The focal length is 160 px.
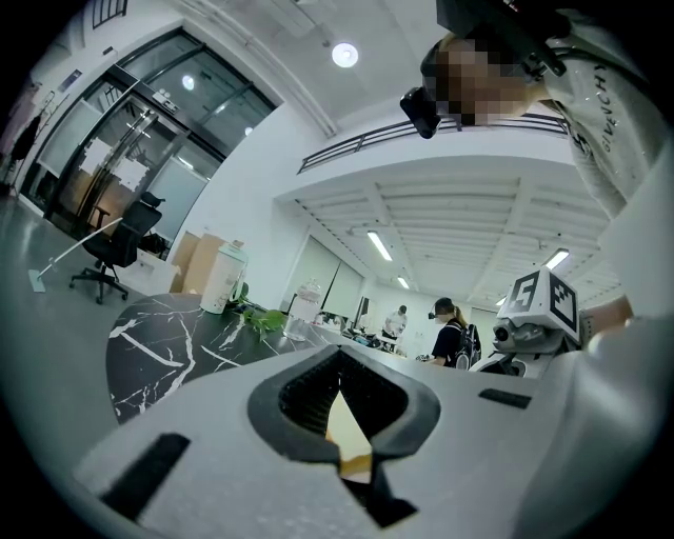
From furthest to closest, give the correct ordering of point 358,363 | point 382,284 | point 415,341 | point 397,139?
point 382,284 → point 415,341 → point 397,139 → point 358,363

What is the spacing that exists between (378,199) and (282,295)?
289.9 centimetres

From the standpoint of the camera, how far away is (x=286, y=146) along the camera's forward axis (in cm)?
294.7

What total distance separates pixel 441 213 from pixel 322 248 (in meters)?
3.213

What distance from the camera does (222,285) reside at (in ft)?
1.209

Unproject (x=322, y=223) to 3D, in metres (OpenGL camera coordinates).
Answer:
(-0.403, 1.186, -4.070)

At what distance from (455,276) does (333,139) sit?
192.42 inches

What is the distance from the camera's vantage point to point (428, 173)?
4.536 feet

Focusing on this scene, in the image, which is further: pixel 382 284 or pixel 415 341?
pixel 382 284

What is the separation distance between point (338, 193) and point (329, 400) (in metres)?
2.971

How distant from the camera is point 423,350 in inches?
188.14

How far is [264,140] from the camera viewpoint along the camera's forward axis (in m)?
2.559

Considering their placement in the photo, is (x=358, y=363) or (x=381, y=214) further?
(x=381, y=214)

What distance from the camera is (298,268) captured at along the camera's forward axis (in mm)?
4011

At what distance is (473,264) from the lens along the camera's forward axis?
2.951 metres

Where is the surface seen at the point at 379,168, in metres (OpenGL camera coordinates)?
(0.470, 1.133, -1.598)

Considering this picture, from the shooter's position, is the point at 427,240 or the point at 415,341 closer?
the point at 427,240

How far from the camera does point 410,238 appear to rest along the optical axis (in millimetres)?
3165

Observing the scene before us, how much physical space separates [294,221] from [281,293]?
170.6 centimetres

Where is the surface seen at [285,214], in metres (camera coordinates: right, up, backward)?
(-1.160, 1.215, -3.335)

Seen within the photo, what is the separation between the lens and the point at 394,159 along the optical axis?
1.470 m

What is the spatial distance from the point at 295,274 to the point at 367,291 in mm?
3324

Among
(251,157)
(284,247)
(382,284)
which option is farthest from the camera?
(382,284)
